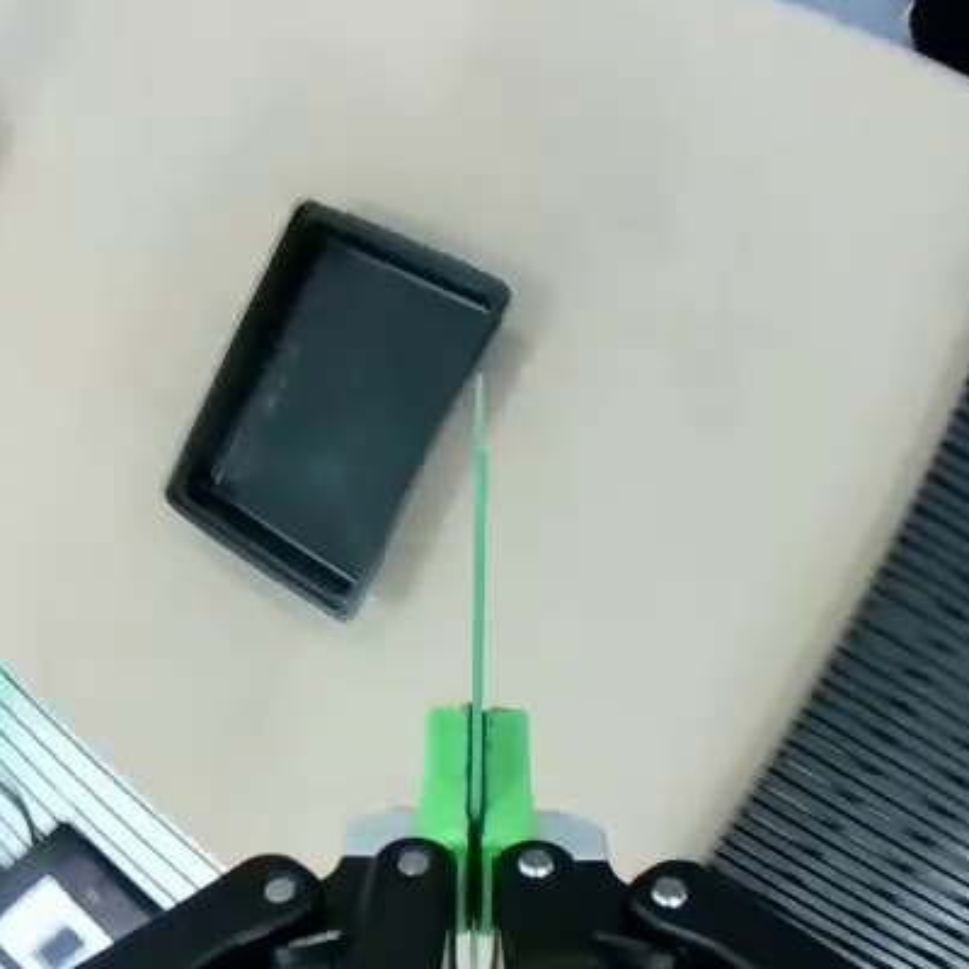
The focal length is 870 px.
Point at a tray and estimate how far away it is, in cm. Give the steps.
Position in the image: (362, 333)
Opposite edges: (251, 560), (409, 241)
Apparent size = sqrt((409 - 251)^2 + (560 - 241)^2) = 356 px
Real size: about 19.0 cm
Distance from the camera = focal length * real size / apparent size = 870 * 19.0 / 356 = 46.4 cm
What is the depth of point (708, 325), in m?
0.40
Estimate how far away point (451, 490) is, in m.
0.45
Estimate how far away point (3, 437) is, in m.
0.58
